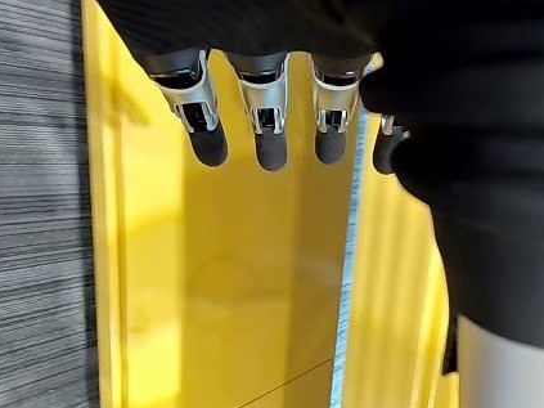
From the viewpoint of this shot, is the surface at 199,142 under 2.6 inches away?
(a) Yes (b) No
b
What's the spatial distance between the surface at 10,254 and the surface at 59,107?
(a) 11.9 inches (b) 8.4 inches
b
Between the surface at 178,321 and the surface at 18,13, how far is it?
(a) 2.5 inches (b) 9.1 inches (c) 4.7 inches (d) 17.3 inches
d
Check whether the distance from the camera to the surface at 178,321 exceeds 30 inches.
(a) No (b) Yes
a
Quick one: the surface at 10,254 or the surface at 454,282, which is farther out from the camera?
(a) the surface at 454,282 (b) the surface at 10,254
b
